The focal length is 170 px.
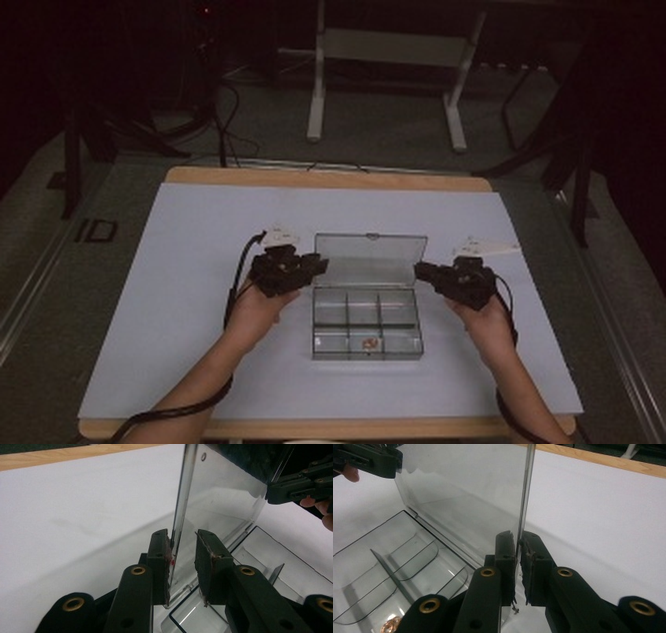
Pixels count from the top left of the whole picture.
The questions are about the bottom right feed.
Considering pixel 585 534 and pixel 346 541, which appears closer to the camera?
pixel 585 534

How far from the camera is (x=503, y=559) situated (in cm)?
7.8

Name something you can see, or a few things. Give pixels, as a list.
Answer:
- lid [462,491]

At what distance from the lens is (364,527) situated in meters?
0.284

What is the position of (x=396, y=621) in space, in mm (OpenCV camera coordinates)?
(-105, 85, 175)

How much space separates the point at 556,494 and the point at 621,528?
10.1cm

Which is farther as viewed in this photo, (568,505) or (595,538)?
(568,505)

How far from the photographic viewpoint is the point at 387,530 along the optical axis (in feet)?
0.702

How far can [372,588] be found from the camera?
0.204 metres

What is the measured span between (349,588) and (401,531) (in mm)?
97

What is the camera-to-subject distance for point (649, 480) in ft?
0.854

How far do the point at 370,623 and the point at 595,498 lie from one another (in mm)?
324

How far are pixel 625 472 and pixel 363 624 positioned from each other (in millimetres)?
418

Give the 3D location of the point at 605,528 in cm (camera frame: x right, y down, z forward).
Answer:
(13.5, -1.3, 21.5)

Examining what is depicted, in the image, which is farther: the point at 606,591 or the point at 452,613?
the point at 606,591

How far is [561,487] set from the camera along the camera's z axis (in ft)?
0.907

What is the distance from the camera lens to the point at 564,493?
267mm

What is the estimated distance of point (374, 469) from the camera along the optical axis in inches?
6.61
